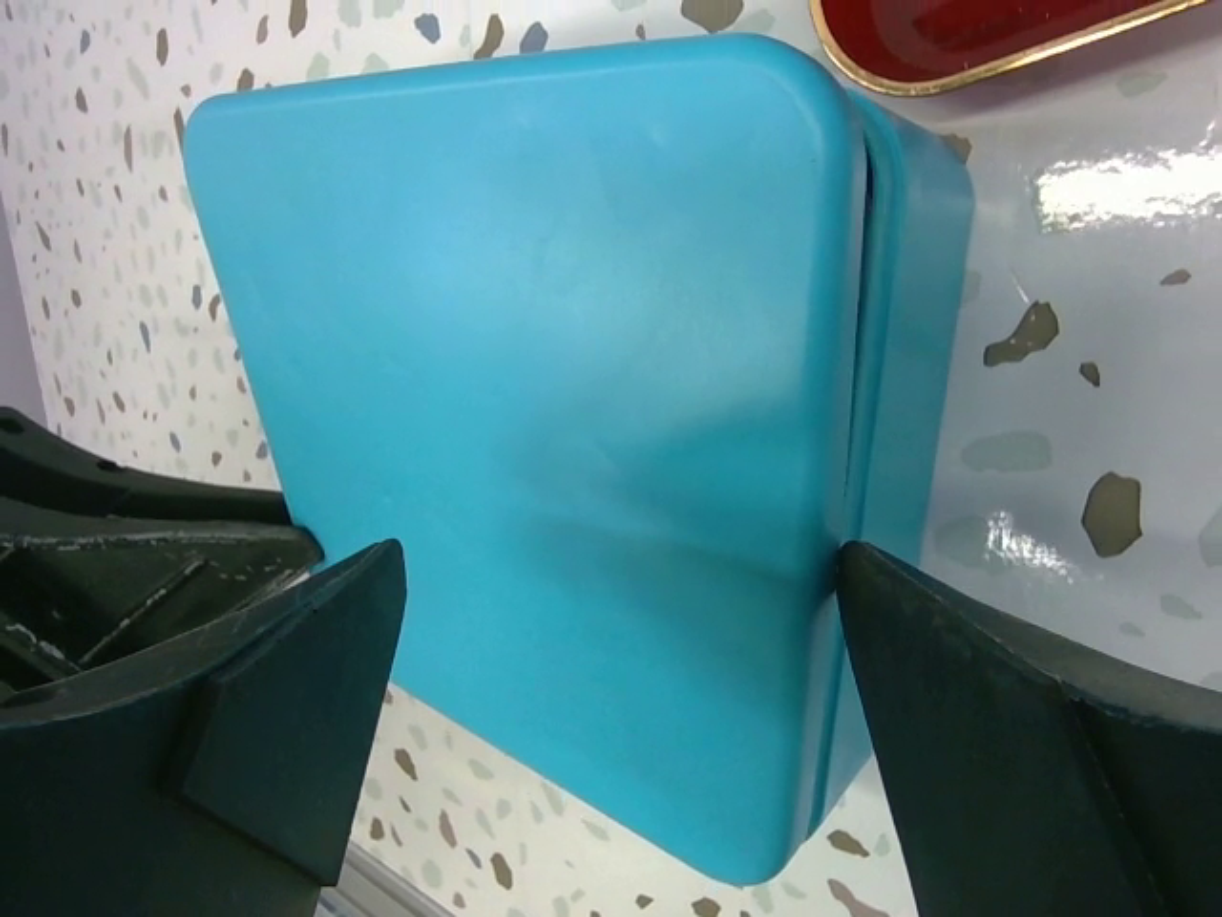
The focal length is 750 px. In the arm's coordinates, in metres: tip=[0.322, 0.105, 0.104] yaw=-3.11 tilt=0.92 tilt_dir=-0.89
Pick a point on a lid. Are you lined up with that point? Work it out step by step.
Lid: pixel (541, 295)
Spot straight below the gripper: (645, 550)
Error right in the picture: about -0.017 m
Error up in the picture: about 0.052 m
Picture right, in the arm's axes = (cos(yaw), sin(yaw)) = (cos(-3.11), sin(-3.11)) = (-1.000, -0.032)
Picture up, in the arm's axes = (-sin(yaw), cos(yaw)) = (0.032, -1.000)
Move = error right * picture right + error up * picture up = -0.017 * (-1.000, -0.032) + 0.052 * (0.032, -1.000) = (0.019, -0.051) m
Goal = tip + move = (0.322, 0.105) + (0.019, -0.051) = (0.341, 0.054) m
Length of the move = sqrt(0.019^2 + (-0.051)^2) = 0.054 m
Lined up (within 0.02 m)? 0.054 >= 0.02, so no
